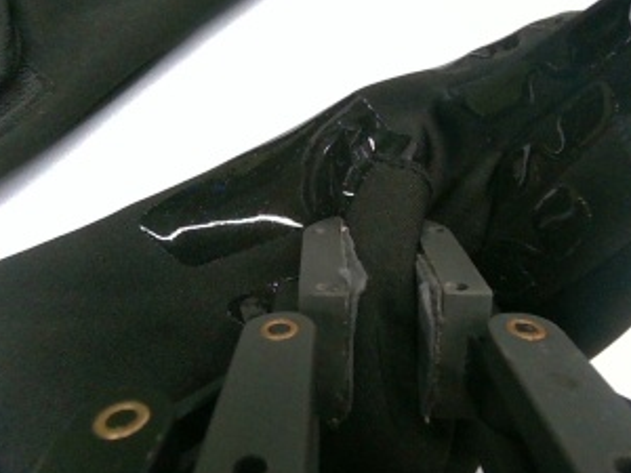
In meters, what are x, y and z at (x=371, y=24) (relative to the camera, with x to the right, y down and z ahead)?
(0.018, -0.068, 0.145)

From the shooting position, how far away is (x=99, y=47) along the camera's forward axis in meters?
0.134

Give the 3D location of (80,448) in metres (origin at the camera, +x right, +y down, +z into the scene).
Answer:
(-0.026, 0.023, 0.051)

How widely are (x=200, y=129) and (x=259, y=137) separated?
18 millimetres

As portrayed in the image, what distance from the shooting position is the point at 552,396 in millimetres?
54

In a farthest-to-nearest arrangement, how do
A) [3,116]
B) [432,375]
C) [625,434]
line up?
[3,116], [432,375], [625,434]

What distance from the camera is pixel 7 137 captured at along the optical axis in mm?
127

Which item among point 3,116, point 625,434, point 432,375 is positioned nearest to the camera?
point 625,434

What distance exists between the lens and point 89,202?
129 millimetres

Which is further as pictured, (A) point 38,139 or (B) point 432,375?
(A) point 38,139

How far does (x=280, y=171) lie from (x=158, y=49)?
6.9cm

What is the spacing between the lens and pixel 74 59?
132mm

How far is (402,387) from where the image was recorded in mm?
82

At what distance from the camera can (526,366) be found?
5.9 centimetres

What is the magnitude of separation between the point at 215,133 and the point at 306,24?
4.8 cm

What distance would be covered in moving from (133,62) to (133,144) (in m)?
0.026

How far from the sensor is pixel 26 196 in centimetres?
13.1

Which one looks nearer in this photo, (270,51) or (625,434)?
(625,434)

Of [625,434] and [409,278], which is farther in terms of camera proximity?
[409,278]

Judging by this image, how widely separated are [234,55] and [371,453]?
0.119 m

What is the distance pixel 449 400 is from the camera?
0.250ft

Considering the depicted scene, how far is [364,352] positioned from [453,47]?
0.105m

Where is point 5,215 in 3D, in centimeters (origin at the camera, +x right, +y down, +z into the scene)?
(-8.6, -0.6, 12.9)
